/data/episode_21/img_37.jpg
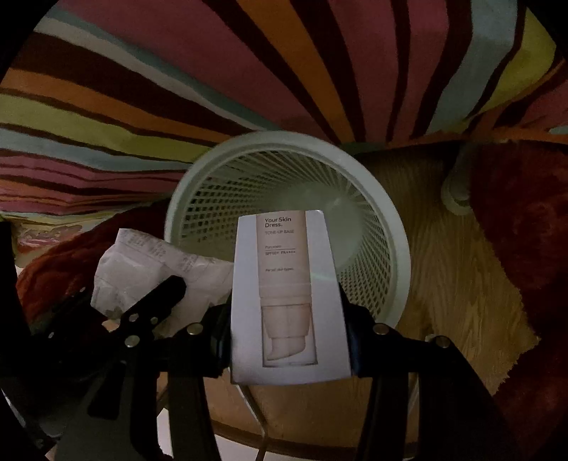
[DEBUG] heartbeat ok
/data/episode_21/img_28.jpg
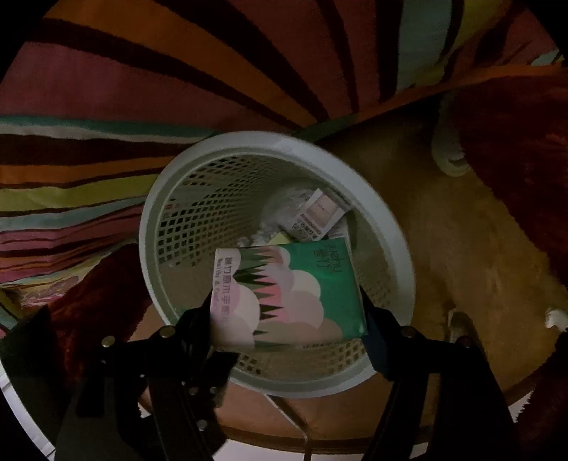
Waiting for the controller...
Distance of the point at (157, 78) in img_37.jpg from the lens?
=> Relative to the camera, the point at (157, 78) in img_37.jpg sits at a depth of 7.2cm.
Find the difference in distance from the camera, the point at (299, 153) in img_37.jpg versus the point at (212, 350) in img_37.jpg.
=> The point at (299, 153) in img_37.jpg sits deeper in the scene than the point at (212, 350) in img_37.jpg, by 10.3cm.
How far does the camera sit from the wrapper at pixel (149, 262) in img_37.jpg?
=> Relative to the camera, the wrapper at pixel (149, 262) in img_37.jpg sits at a depth of 12.5cm.
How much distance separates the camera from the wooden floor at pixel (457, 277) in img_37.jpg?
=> Seen from the camera, the wooden floor at pixel (457, 277) in img_37.jpg lies at a depth of 33.7cm.
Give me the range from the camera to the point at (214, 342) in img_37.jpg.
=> The point at (214, 342) in img_37.jpg lies at roughly 7.4cm from the camera.
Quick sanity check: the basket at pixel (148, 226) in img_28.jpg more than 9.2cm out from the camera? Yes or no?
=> Yes
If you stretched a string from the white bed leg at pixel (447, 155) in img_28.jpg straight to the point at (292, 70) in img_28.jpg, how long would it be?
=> The point at (292, 70) in img_28.jpg lies at a distance from the white bed leg at pixel (447, 155) in img_28.jpg of about 28.5cm.
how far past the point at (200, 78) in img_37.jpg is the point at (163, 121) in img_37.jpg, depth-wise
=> From the viewpoint, the point at (163, 121) in img_37.jpg is farther than the point at (200, 78) in img_37.jpg by approximately 2.8cm.
